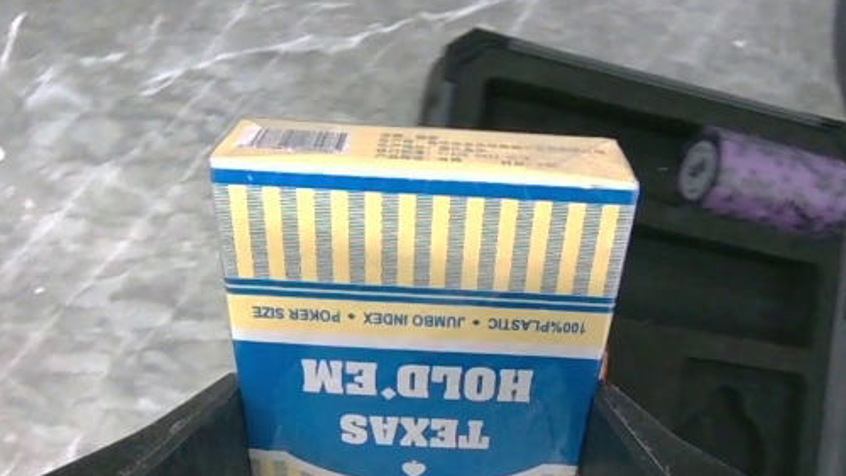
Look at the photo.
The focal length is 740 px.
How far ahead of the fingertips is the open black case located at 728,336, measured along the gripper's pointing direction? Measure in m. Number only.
0.133
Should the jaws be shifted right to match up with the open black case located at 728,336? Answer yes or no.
Yes
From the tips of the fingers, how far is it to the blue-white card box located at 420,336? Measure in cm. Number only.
2.8
